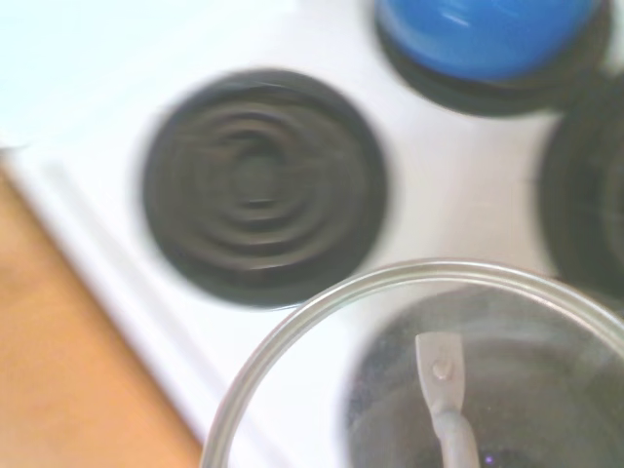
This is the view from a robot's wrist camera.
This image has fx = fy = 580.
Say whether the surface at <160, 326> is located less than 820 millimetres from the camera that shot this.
Yes.

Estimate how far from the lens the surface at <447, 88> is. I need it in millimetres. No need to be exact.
Approx. 395 millimetres.

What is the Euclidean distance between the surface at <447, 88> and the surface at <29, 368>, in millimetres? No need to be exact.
Approx. 321 millimetres.

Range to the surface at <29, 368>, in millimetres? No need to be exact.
Approx. 363 millimetres.

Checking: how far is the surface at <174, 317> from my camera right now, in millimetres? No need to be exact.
Approx. 357 millimetres.

